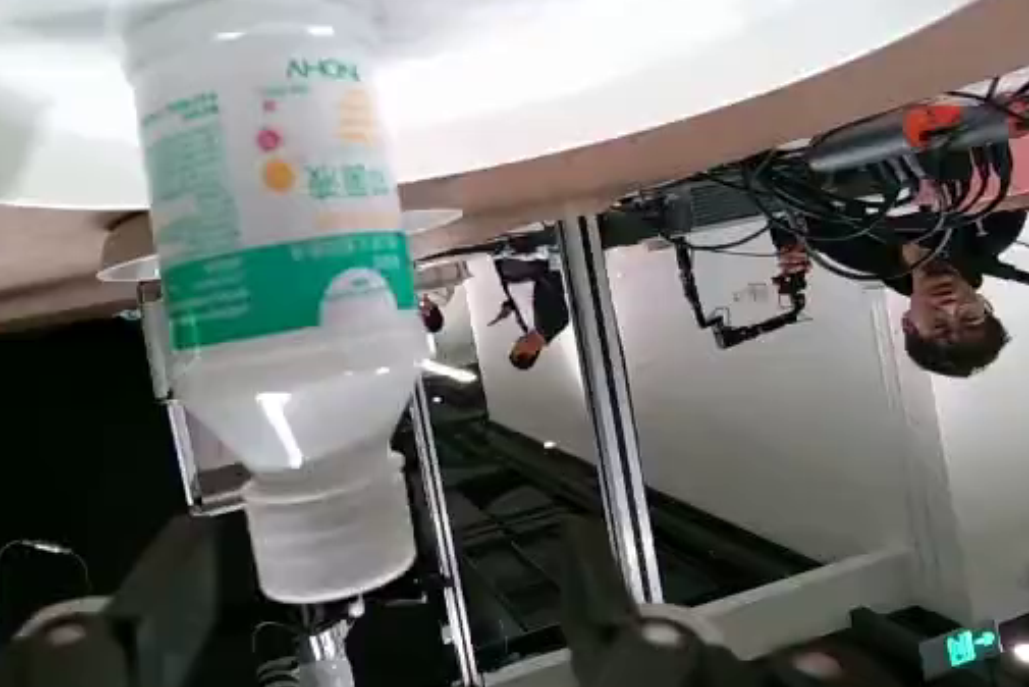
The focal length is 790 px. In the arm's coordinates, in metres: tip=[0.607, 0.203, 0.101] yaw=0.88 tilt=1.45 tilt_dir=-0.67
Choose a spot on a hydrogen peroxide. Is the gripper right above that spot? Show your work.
Hydrogen peroxide: pixel (278, 300)
Spot straight below the gripper: (391, 545)
Gap right in the image: about -0.007 m
Gap up in the image: about 0.027 m
Image right, in the arm's axes = (cos(yaw), sin(yaw)) = (cos(0.88), sin(0.88)) = (0.637, 0.771)
Image up, in the arm's axes = (-sin(yaw), cos(yaw)) = (-0.771, 0.637)
Move = gap right * image right + gap up * image up = -0.007 * (0.637, 0.771) + 0.027 * (-0.771, 0.637) = (-0.025, 0.012) m
Goal = tip + move = (0.607, 0.203) + (-0.025, 0.012) = (0.582, 0.215) m
Distance to move = sqrt((-0.025)^2 + 0.012^2) = 0.028 m
Lined up (within 0.02 m)? 0.028 >= 0.02, so no
